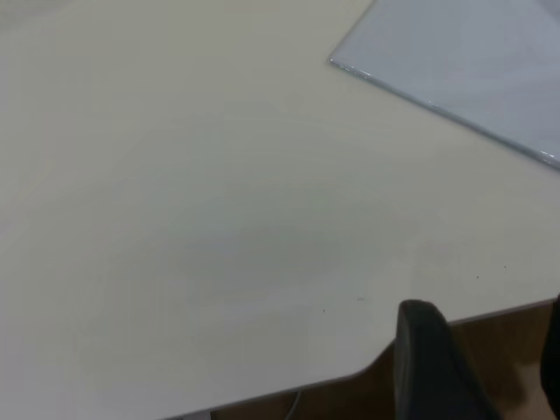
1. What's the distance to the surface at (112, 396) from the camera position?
45.7 centimetres.
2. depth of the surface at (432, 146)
54.1 centimetres.
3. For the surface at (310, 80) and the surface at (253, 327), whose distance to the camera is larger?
The surface at (310, 80).
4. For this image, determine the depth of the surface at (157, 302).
49.0 centimetres.
